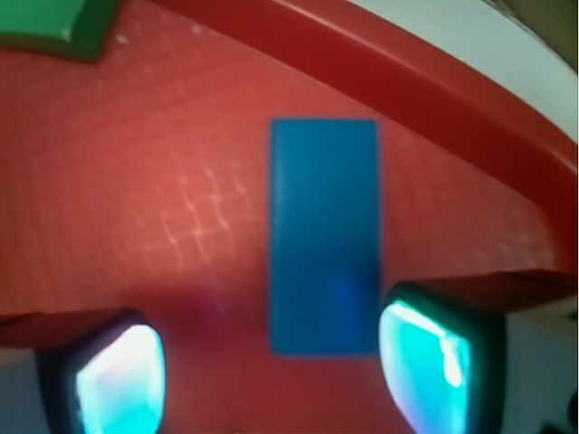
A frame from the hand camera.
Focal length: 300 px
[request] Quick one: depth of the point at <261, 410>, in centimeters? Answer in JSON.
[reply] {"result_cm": 9.0}
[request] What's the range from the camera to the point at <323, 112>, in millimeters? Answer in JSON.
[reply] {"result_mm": 94}
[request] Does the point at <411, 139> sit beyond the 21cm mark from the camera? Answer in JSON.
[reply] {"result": false}
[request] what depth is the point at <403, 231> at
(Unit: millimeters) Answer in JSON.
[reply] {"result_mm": 93}
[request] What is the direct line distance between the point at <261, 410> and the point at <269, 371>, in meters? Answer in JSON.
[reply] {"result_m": 0.013}
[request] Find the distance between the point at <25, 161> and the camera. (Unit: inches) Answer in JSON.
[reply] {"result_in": 3.6}
